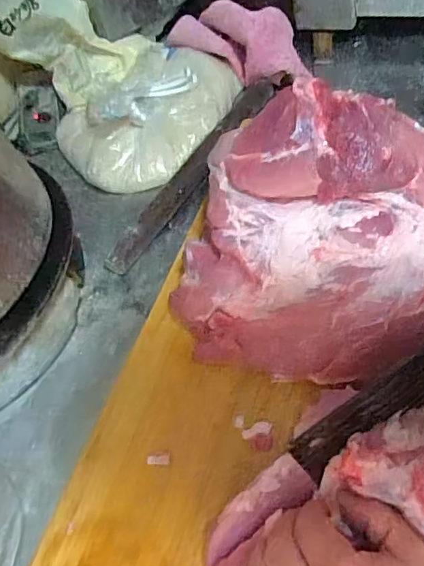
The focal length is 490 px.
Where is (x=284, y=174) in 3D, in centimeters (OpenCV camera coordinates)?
(6.5, -9.3, 40.3)

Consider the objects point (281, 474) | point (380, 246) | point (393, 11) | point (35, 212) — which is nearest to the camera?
point (281, 474)

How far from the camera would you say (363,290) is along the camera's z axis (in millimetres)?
362

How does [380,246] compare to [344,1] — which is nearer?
[380,246]

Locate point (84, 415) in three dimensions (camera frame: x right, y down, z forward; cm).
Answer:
(-10.3, 11.4, 46.4)

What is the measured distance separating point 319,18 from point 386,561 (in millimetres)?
617

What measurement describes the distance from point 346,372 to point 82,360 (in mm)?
249

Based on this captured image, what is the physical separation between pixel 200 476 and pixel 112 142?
1.239 ft

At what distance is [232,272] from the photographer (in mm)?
396

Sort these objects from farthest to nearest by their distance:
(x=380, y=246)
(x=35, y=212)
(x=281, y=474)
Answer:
(x=35, y=212) → (x=380, y=246) → (x=281, y=474)

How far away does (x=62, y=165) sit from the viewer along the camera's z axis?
63.0 centimetres

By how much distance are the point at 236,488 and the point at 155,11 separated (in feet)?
1.959

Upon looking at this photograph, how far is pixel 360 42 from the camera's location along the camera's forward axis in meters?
0.604

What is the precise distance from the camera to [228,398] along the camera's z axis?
405mm

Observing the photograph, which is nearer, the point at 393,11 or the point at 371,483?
the point at 371,483

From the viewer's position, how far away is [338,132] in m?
0.379

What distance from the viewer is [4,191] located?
16.35 inches

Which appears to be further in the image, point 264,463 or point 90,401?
point 90,401

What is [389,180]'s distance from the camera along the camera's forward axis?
1.235 ft

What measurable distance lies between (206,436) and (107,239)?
0.860ft

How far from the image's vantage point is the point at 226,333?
395mm

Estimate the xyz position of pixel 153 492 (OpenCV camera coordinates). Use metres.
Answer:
(-0.036, 0.152, 0.383)

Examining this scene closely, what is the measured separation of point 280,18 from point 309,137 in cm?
27.2
